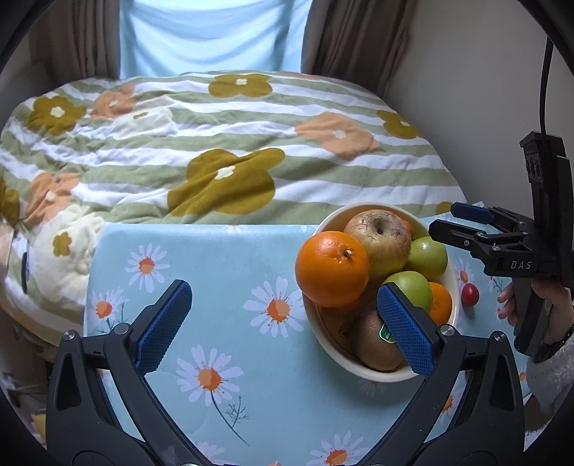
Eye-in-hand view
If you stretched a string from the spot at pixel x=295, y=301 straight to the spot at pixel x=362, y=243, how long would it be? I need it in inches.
3.4 inches
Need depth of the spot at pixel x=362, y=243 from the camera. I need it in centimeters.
18.6 centimeters
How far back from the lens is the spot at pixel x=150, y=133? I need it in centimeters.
57.3 centimeters
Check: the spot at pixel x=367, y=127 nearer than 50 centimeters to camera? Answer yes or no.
no
